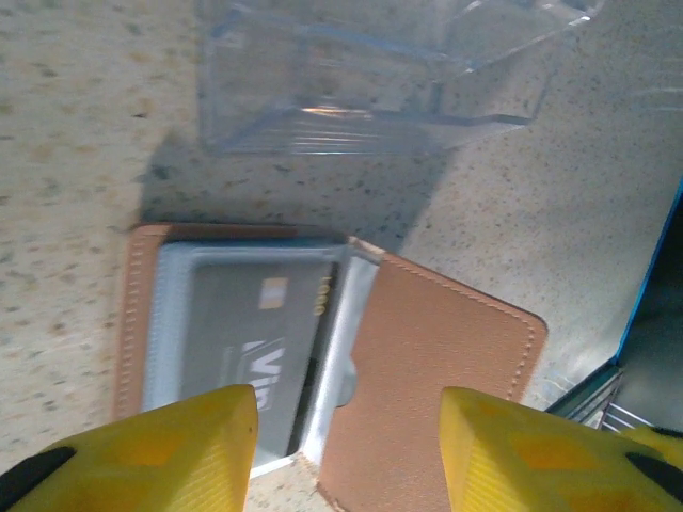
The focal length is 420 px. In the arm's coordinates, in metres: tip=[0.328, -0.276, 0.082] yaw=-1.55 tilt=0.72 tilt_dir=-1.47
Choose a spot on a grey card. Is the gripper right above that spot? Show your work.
Grey card: pixel (251, 331)
Going straight down, the gripper lands at: (215, 294)
Error right in the picture ~ 0.012 m
Error up in the picture ~ -0.019 m
Picture right, in the arm's axes = (cos(yaw), sin(yaw)) = (cos(-1.55), sin(-1.55)) = (0.021, -1.000)
Picture up, in the arm's axes = (-sin(yaw), cos(yaw)) = (1.000, 0.021)
Move = error right * picture right + error up * picture up = 0.012 * (0.021, -1.000) + (-0.019) * (1.000, 0.021) = (-0.019, -0.012) m
Goal = tip + move = (0.328, -0.276) + (-0.019, -0.012) = (0.309, -0.288) m
Distance to move = sqrt((-0.019)**2 + (-0.012)**2) = 0.022 m
Lined up (within 0.02 m)? 0.022 >= 0.02, so no
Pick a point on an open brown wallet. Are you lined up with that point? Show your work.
Open brown wallet: pixel (427, 363)
Going straight down, the gripper lands at: (215, 294)
Error right in the picture ~ 0.056 m
Error up in the picture ~ -0.029 m
Picture right, in the arm's axes = (cos(yaw), sin(yaw)) = (cos(-1.55), sin(-1.55)) = (0.021, -1.000)
Picture up, in the arm's axes = (-sin(yaw), cos(yaw)) = (1.000, 0.021)
Move = error right * picture right + error up * picture up = 0.056 * (0.021, -1.000) + (-0.029) * (1.000, 0.021) = (-0.028, -0.057) m
Goal = tip + move = (0.328, -0.276) + (-0.028, -0.057) = (0.300, -0.333) m
Distance to move = sqrt((-0.028)**2 + (-0.057)**2) = 0.064 m
Lined up (within 0.02 m)? 0.064 >= 0.02, so no
